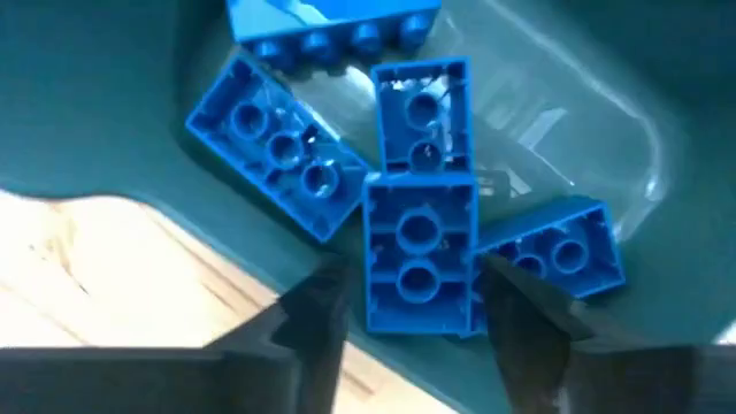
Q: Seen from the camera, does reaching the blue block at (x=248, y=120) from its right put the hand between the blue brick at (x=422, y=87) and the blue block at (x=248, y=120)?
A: Yes.
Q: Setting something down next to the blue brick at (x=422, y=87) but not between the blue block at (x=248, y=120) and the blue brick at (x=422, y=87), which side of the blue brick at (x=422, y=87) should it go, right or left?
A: Right.
